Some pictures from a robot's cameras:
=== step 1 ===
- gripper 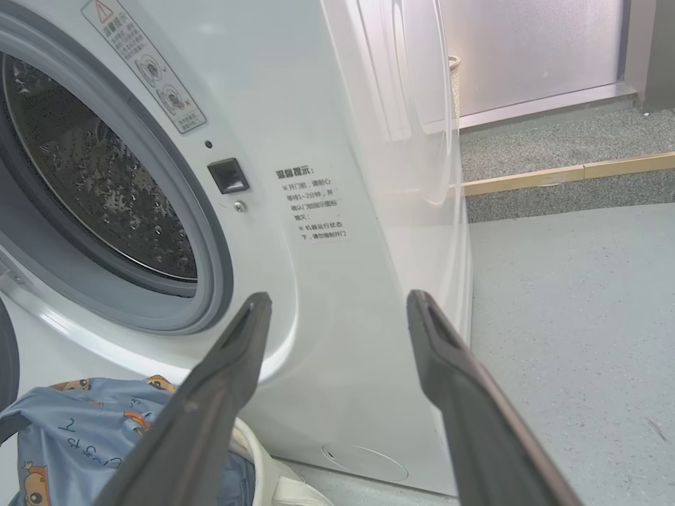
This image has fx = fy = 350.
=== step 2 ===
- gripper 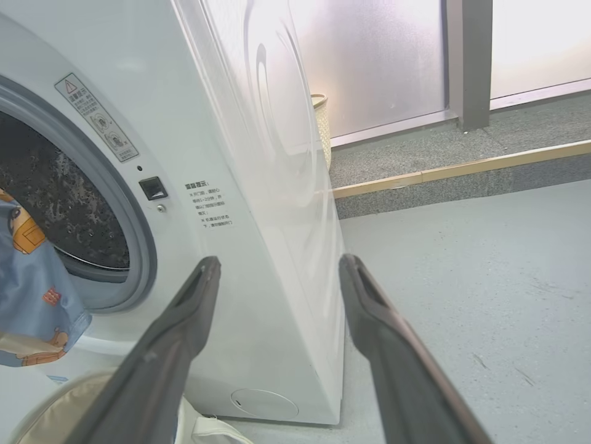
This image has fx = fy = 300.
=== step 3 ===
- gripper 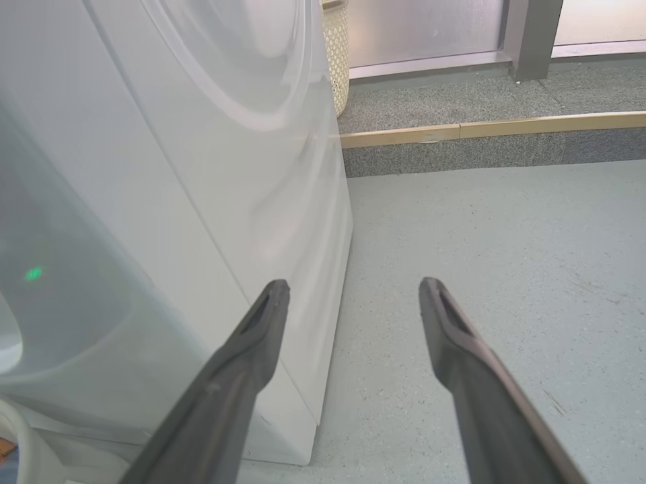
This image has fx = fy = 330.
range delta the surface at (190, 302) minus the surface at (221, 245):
-2.9 cm
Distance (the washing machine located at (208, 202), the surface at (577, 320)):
55.2 cm
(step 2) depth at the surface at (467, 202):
93.5 cm
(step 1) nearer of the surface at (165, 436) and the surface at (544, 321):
the surface at (165, 436)
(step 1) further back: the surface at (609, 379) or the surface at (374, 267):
the surface at (609, 379)
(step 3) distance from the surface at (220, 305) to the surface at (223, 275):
1.9 cm
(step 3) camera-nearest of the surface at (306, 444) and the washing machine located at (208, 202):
the washing machine located at (208, 202)
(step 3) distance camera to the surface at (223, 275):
22.0 cm
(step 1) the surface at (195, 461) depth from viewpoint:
6.1 cm
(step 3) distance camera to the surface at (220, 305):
21.6 cm
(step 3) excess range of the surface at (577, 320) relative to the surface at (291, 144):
13.2 cm
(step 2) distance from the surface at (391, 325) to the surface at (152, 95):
23.5 cm
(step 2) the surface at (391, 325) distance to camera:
7.8 cm
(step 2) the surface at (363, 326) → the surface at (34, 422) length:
62.9 cm
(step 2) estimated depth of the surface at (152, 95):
22.6 cm
